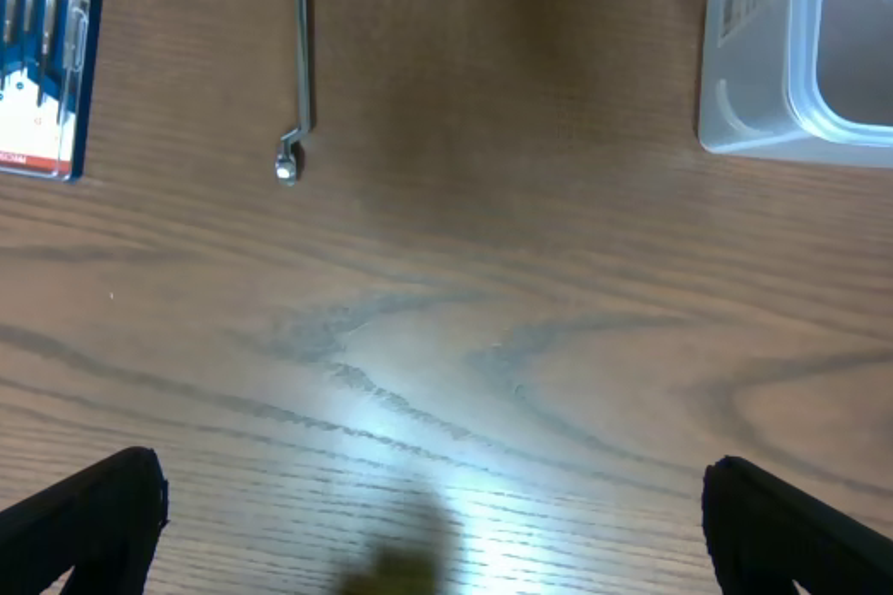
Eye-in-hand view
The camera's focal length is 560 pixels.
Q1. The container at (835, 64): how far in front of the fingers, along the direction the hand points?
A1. 21.0 cm forward.

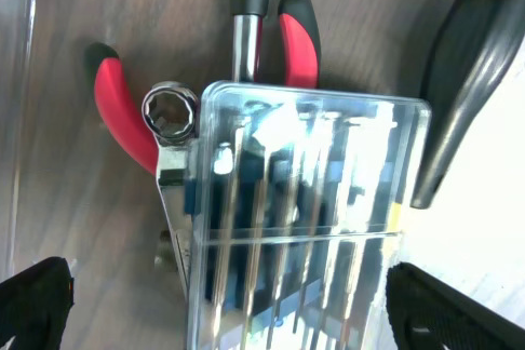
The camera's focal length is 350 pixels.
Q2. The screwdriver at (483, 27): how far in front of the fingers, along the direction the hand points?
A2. 4.0 cm forward.

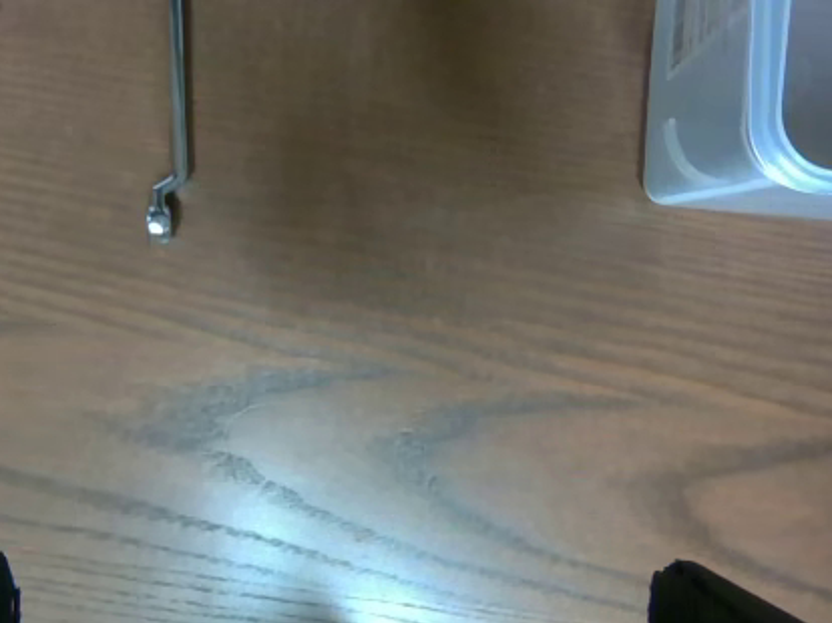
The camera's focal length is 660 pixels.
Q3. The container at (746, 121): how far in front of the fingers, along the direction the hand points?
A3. 11.2 cm forward.

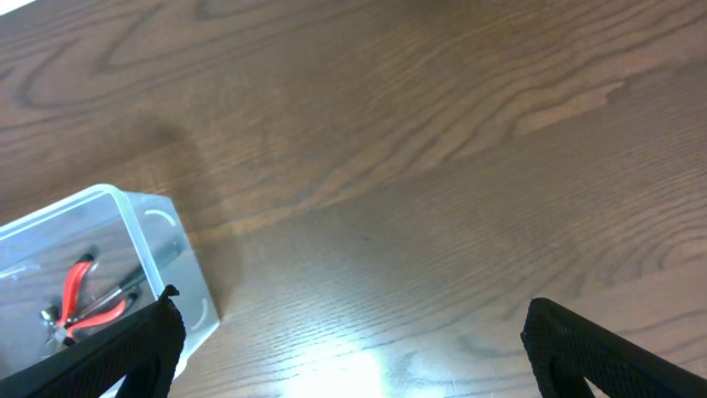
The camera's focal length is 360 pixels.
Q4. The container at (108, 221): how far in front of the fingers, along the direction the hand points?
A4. 29.3 cm forward.

